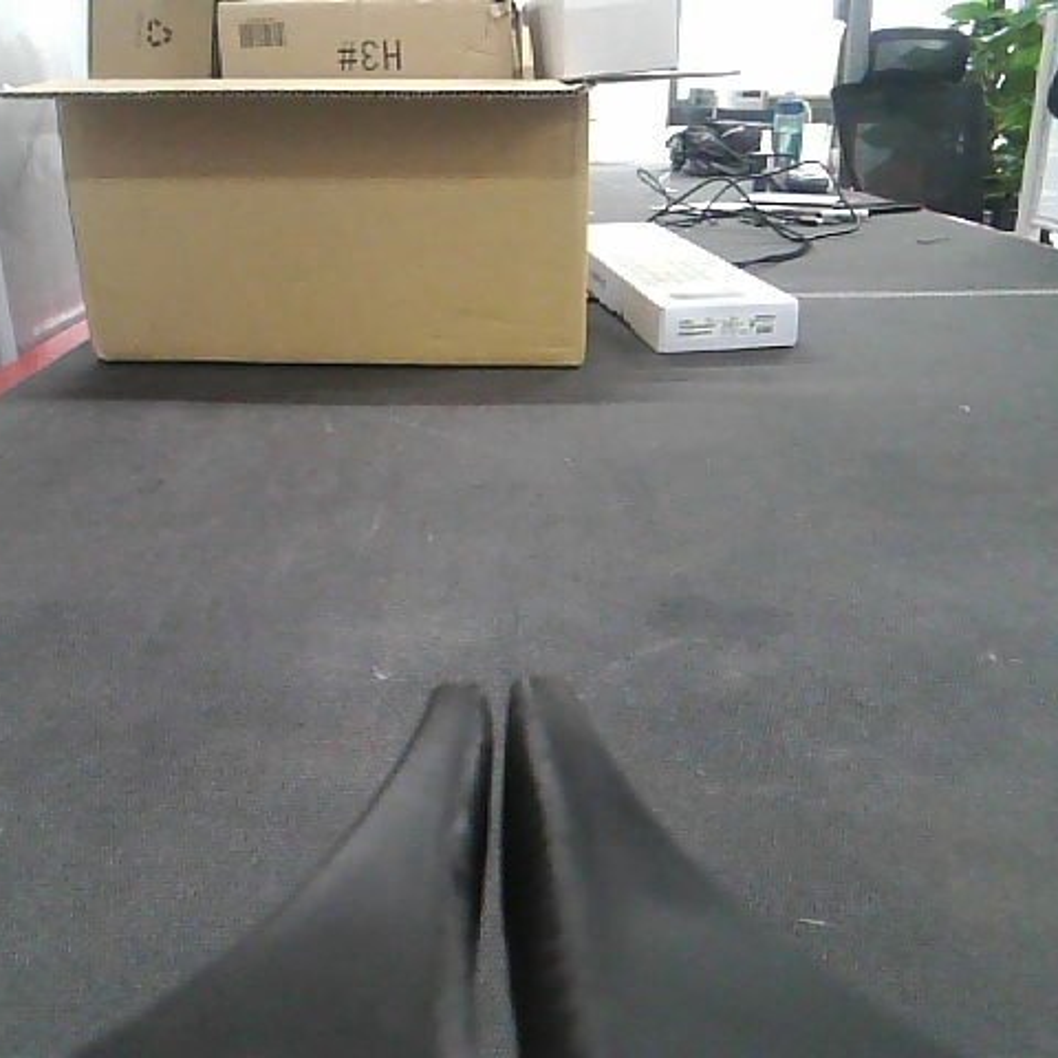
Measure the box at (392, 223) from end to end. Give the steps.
Actual span ~ 43.6 cm
Edges: (73, 223), (585, 223)
Span in pixels = 585 - 73 = 512 px
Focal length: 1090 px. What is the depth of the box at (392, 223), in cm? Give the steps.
Distance = focal length * actual span / span in pixels = 1090 * 43.6 / 512 = 92.8 cm
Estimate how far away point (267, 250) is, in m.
0.94
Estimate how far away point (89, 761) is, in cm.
42.1
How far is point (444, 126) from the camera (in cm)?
89.0
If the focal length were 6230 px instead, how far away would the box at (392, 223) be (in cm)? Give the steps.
Distance = focal length * actual span / span in pixels = 6230 * 43.6 / 512 = 530.5 cm
